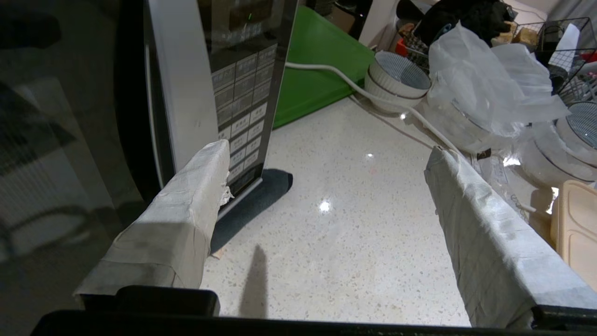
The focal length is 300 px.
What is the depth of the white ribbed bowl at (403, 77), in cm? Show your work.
Physical span ~ 10.3 cm
Edge pixels: (374, 61), (426, 91)
Span in the image = sqrt((426 - 374)**2 + (91 - 61)**2) = 60 px
Distance from the camera = focal length * physical span / span in the image = 300 * 10.3 / 60 = 51.5 cm
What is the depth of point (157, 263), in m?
0.071
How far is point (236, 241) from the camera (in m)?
0.336
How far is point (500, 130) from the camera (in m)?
0.468
